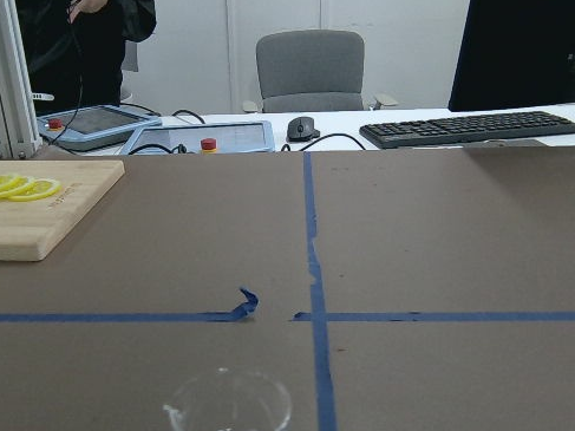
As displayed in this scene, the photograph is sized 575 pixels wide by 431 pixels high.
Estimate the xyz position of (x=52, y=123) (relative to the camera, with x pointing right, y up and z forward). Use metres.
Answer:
(-0.519, 0.204, 1.178)

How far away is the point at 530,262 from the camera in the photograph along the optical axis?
46.0cm

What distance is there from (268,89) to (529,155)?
1622 mm

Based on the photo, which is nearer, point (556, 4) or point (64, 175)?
point (64, 175)

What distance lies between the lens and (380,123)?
1304mm

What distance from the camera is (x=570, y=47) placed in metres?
0.807

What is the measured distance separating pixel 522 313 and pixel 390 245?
130mm

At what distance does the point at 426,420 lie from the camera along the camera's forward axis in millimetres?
299

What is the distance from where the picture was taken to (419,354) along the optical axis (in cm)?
35.1

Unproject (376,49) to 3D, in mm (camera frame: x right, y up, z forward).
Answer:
(412, 778, 2572)

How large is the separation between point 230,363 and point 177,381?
35mm

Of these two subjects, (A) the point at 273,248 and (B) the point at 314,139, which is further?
(B) the point at 314,139

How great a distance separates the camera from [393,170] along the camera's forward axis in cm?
67.8

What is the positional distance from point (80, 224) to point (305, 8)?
86.12 inches

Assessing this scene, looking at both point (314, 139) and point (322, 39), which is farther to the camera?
point (322, 39)

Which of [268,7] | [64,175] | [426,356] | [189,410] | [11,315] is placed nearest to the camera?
[189,410]

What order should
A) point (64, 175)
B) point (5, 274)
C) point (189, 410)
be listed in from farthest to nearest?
point (64, 175) → point (5, 274) → point (189, 410)

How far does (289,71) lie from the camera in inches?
87.24

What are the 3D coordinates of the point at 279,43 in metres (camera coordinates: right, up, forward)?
(-0.033, 0.686, 2.167)

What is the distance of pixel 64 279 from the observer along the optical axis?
442 mm

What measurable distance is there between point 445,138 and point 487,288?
0.755m

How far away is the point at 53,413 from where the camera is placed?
0.302 m

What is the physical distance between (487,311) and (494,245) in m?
0.111
